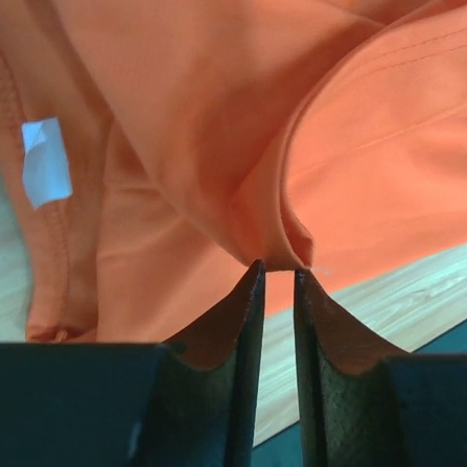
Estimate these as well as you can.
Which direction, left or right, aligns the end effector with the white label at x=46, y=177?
left

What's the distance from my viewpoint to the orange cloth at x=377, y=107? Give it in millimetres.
168

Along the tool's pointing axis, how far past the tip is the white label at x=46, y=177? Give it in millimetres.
9

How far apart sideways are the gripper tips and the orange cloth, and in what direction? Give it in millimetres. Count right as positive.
40

